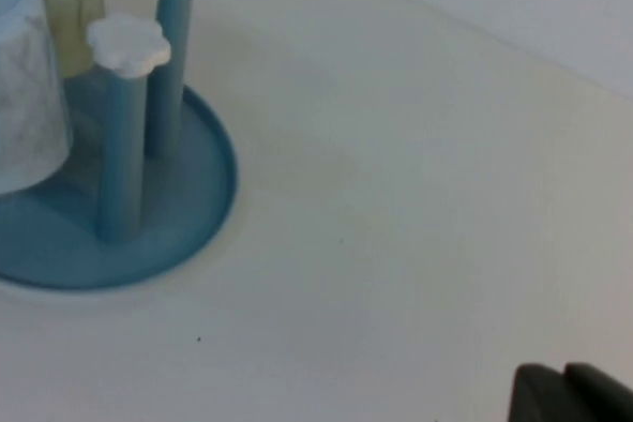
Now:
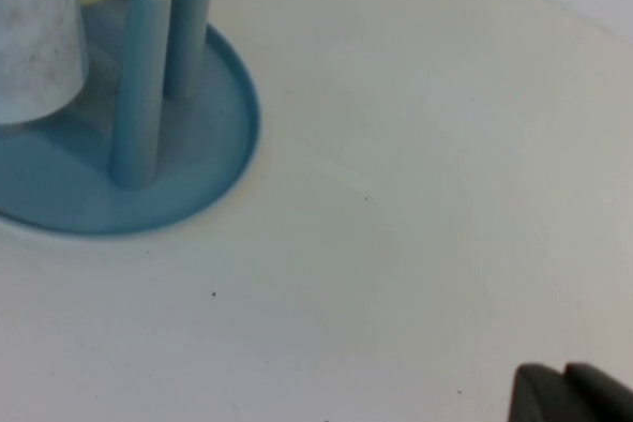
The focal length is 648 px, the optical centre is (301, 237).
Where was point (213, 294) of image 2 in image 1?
[199, 338]
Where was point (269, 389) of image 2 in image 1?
out of view
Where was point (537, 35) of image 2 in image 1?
[499, 76]
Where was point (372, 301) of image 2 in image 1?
[348, 338]
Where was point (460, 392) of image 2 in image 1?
[434, 420]
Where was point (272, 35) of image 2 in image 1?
[247, 92]
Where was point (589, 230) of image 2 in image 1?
[555, 259]
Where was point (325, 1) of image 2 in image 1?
[296, 57]
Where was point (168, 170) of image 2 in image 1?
[152, 225]
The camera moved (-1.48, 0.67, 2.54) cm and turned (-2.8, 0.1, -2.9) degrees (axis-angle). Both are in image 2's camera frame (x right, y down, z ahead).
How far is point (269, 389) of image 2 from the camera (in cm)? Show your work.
Match in image 1: out of view, so can't triangulate
Depth by eye ~ 31.5 cm
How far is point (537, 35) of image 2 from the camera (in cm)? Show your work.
Match in image 1: (499, 76)
Lens distortion: small
With the camera's turn undone = (499, 76) rotated by (2.8, -0.1, 2.9) degrees = (509, 52)
Parallax in x = 509 - 537 = -28 px
Pixels from centre = 509 - 301 = 208 px
Depth = (focal length * move right - pixels from centre * move ahead) / parallax = (648 * (-1.48) - 208 * 2.54) / (-28) = (-959.04 - 528.32) / (-28) = -1487.36 / (-28) = 53.1 cm
